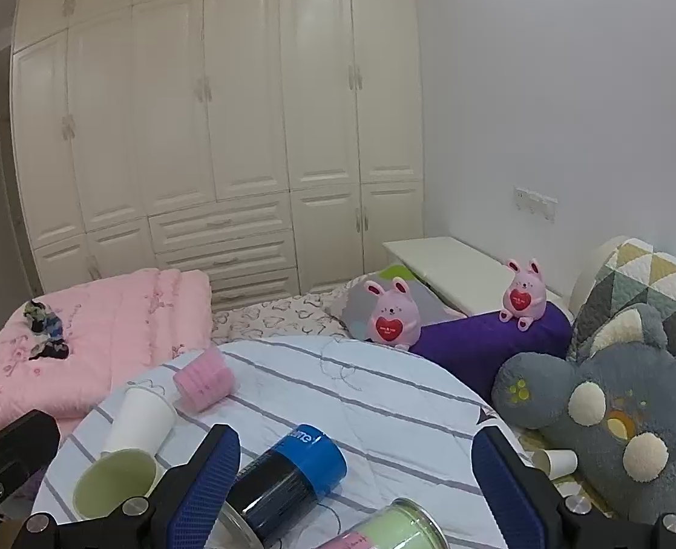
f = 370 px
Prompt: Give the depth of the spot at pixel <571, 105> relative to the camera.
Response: 98.3cm

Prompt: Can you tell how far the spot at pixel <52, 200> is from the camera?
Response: 161.6cm

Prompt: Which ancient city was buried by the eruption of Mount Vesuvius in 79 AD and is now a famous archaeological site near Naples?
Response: The ancient city was Pompeii.

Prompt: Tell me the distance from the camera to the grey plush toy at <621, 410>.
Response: 52.9cm

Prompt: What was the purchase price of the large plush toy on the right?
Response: The photo does not show what the plush toy cost, so its price cannot be determined.

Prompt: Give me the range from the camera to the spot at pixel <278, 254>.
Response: 208.8cm

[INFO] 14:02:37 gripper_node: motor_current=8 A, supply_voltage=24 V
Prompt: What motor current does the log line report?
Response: The log line reports a motor current of 8 A.

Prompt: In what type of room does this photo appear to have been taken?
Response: A bedroom.

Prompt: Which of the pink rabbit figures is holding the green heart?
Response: Neither; their hearts are red.

